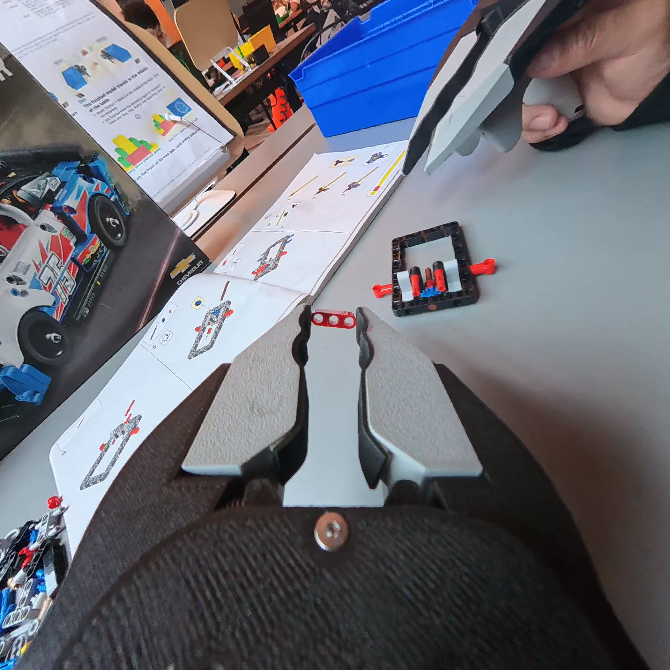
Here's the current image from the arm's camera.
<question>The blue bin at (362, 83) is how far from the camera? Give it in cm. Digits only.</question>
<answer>39.9</answer>
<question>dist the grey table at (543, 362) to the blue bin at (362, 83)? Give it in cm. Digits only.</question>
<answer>45.2</answer>
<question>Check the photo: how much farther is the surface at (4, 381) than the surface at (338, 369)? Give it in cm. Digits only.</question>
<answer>10.2</answer>
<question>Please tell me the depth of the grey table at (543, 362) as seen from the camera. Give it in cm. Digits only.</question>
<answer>15.3</answer>
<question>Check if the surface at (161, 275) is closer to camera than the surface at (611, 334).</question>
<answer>no</answer>
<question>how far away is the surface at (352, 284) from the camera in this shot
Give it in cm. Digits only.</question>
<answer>25.5</answer>
